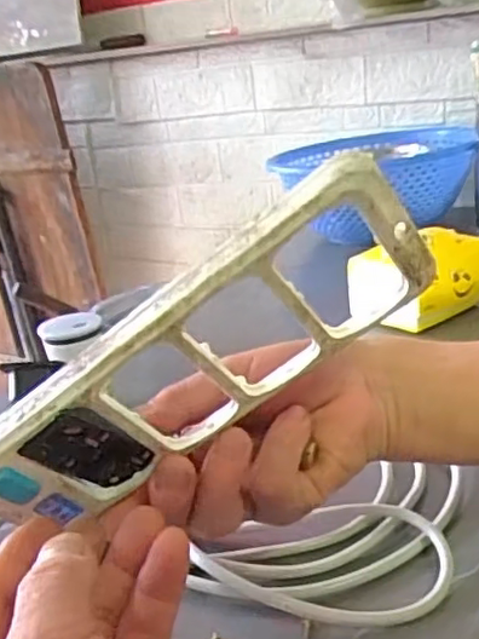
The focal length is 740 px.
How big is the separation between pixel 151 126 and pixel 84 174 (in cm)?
19.0

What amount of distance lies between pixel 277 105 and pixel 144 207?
339 mm

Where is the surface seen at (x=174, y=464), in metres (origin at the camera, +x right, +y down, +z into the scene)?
(-0.027, 0.061, 0.306)

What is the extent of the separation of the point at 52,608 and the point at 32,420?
3.42 inches

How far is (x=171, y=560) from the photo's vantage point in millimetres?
266

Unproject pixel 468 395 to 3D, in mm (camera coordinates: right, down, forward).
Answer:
(107, 36, 344)

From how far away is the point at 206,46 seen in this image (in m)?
1.261

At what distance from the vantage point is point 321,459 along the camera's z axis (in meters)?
0.337

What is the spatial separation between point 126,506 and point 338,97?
0.976 meters

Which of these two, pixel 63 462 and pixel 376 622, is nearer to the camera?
pixel 63 462

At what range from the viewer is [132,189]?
1447mm

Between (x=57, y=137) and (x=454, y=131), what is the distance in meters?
0.659

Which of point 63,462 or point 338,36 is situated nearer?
point 63,462

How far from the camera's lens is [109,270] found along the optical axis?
153.8 centimetres

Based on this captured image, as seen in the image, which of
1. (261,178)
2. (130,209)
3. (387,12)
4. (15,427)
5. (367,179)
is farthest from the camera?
(130,209)

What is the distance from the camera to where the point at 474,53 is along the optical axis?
0.902 m

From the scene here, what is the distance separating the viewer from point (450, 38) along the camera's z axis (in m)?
1.105

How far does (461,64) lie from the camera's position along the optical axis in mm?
1081

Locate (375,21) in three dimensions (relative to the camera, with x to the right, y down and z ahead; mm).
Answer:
(192, -415, 1105)

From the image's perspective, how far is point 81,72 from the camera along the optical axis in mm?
1389

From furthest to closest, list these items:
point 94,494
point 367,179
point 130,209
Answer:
1. point 130,209
2. point 94,494
3. point 367,179

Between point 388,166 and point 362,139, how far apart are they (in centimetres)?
27.8

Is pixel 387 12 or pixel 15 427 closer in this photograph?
pixel 15 427
